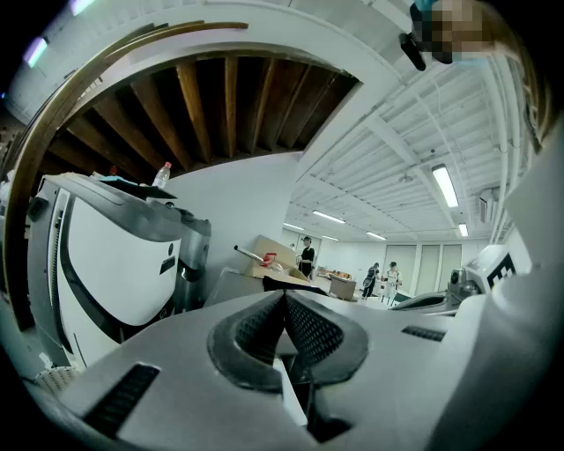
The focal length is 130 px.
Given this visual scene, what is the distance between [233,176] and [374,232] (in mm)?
5342

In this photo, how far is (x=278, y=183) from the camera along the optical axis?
1744mm

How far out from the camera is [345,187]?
261.2 centimetres

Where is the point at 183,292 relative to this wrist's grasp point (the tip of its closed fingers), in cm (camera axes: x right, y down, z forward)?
(-75.2, 45.0, 68.8)

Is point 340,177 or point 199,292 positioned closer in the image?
point 199,292

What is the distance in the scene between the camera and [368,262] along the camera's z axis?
4.835 metres

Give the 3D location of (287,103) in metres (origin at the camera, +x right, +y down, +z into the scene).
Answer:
(0.041, -1.067, 0.925)

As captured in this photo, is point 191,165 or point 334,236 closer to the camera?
point 191,165

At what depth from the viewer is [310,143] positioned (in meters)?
1.594

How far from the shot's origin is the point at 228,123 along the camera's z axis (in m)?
0.943

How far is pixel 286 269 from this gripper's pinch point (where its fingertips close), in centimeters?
148.5

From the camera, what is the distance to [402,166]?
153.3cm

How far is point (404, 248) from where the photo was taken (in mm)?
4144

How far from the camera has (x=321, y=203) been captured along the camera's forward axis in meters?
3.602

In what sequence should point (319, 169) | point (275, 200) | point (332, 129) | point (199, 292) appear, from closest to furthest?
point (199, 292)
point (332, 129)
point (275, 200)
point (319, 169)

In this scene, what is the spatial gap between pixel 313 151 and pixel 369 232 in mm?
4447

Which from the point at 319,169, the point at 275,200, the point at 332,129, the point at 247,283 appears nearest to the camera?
the point at 247,283

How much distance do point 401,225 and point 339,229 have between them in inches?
84.99

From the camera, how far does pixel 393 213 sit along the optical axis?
117.30 inches

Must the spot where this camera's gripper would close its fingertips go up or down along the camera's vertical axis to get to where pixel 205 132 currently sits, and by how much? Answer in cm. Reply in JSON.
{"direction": "up", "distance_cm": 92.9}

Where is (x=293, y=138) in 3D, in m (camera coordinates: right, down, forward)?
(0.126, -1.098, 1.514)

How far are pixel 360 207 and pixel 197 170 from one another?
11.577 ft

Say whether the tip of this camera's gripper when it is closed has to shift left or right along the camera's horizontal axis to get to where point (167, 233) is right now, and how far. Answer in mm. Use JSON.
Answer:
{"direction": "left", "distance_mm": 440}

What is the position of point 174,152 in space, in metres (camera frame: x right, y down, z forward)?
(-1.024, -0.685, 0.962)

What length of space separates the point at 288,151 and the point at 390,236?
16.560 feet

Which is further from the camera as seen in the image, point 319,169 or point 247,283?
point 319,169

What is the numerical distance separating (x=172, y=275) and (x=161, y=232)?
0.268 metres
